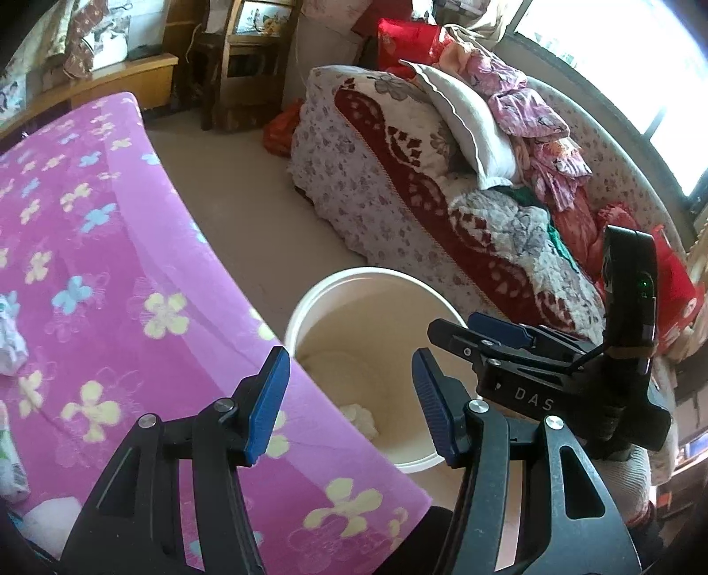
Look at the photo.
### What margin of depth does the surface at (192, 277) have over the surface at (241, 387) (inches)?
4 in

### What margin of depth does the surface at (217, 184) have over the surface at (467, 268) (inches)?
13 in

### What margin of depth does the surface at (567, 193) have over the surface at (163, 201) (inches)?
16 in

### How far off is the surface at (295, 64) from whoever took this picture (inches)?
40 in

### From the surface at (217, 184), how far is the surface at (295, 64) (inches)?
31 in

